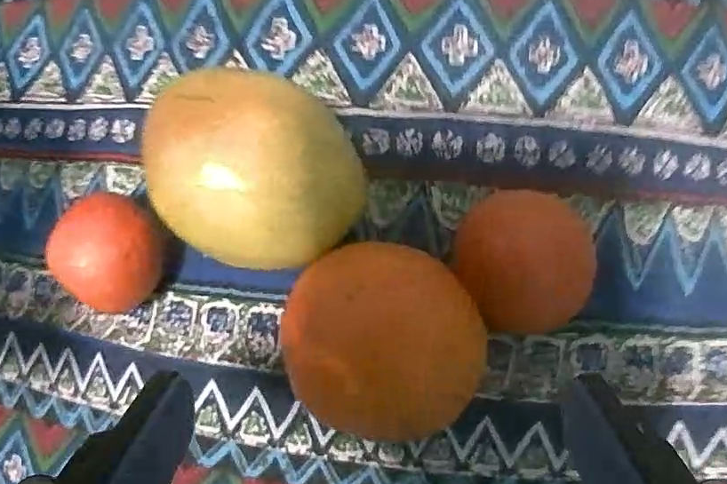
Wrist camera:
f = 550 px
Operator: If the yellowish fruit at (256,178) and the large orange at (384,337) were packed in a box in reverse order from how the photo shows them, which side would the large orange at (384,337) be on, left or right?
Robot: left
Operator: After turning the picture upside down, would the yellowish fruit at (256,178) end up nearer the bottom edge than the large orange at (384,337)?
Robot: yes
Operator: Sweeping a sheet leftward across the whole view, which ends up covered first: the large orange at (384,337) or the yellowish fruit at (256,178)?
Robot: the large orange
